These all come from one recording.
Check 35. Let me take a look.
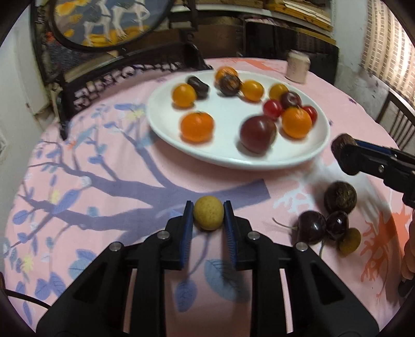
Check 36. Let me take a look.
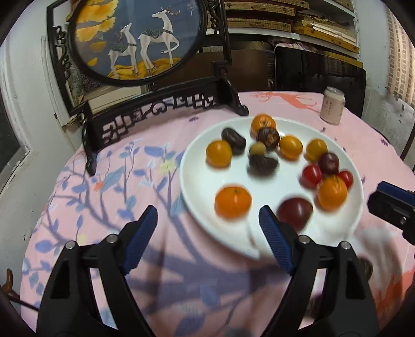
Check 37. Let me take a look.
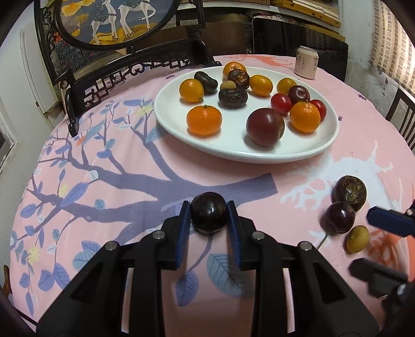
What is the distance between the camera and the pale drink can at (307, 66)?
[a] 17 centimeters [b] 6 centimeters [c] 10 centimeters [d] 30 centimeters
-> d
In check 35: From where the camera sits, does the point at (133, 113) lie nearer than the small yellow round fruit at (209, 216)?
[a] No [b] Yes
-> a
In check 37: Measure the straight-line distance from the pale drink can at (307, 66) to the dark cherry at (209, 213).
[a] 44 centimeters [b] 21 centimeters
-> a
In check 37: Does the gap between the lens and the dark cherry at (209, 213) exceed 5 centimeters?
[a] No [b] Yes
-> b
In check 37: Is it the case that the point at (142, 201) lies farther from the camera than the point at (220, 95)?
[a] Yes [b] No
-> b
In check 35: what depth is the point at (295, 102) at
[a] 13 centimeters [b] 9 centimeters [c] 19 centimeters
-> c
